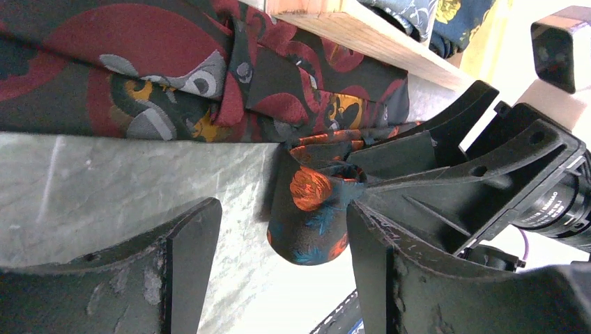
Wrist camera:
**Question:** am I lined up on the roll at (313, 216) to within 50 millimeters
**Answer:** yes

